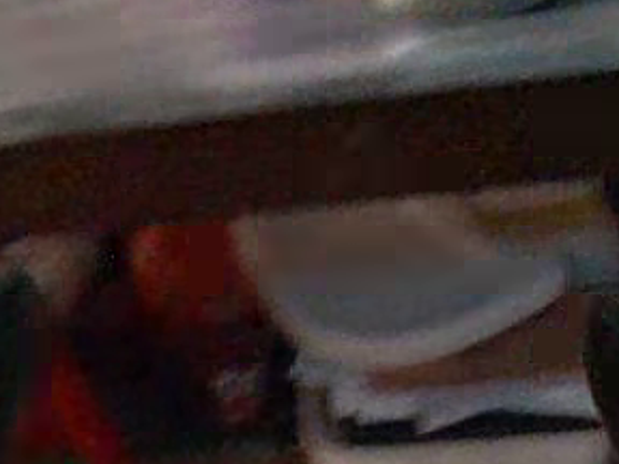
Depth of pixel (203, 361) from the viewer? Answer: 108.1 cm
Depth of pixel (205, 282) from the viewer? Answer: 103.6 cm
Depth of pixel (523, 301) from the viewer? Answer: 91.2 cm
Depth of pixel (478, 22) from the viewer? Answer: 43.9 cm
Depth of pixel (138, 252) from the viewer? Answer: 101.9 cm
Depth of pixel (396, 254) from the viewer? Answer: 97.6 cm
